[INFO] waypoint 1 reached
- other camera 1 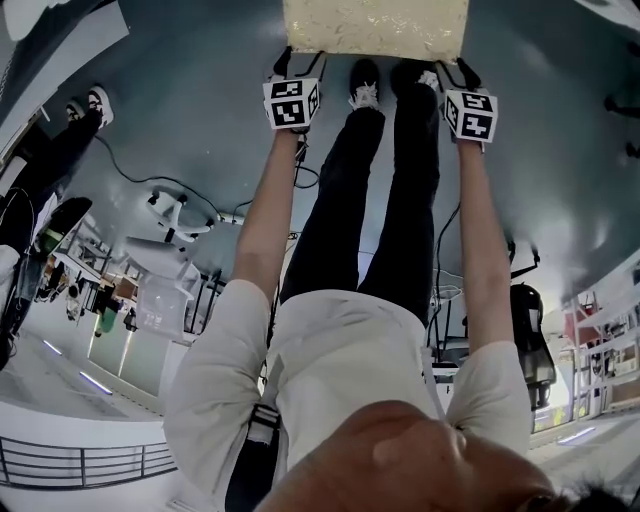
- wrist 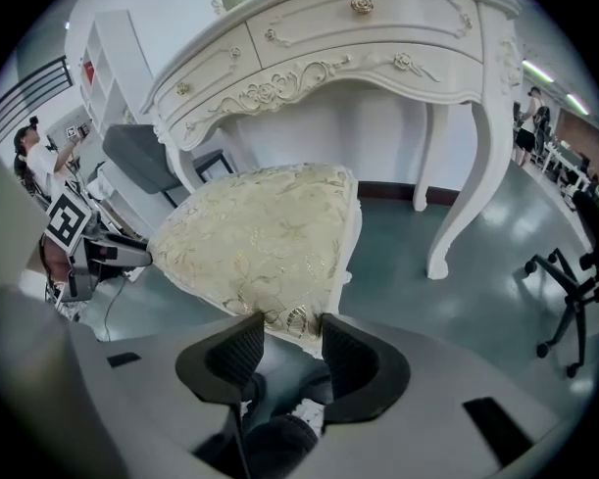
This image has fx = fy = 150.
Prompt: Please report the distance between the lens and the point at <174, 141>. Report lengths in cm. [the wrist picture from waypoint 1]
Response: Close to 35.4 centimetres.

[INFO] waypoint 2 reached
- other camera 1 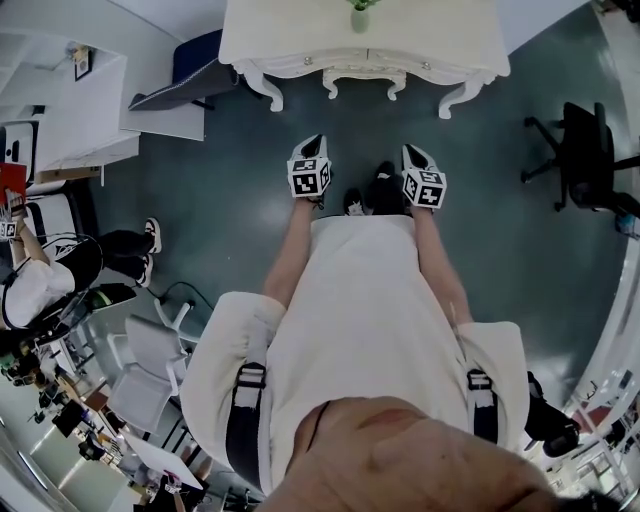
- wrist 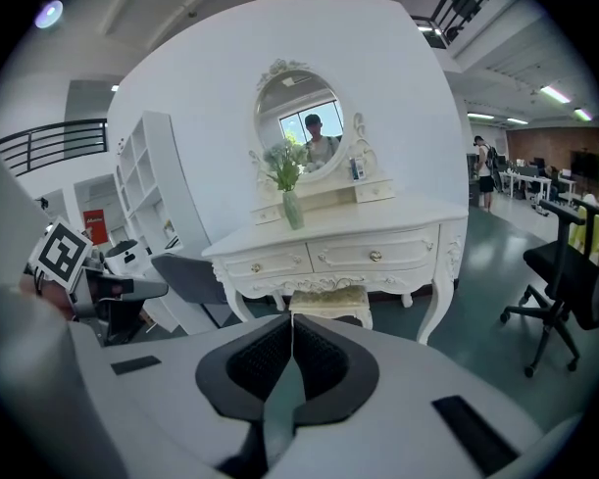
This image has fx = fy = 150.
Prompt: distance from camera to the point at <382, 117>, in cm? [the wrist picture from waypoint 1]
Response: Roughly 46.0 centimetres from the viewpoint.

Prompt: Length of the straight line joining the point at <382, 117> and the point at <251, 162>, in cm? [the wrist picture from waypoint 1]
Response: The distance is about 70.9 centimetres.

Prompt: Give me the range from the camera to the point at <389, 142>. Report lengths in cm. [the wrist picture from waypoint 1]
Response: The depth is 53.1 centimetres.

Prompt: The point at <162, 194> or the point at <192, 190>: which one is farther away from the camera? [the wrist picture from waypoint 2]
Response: The point at <192, 190>, by depth.

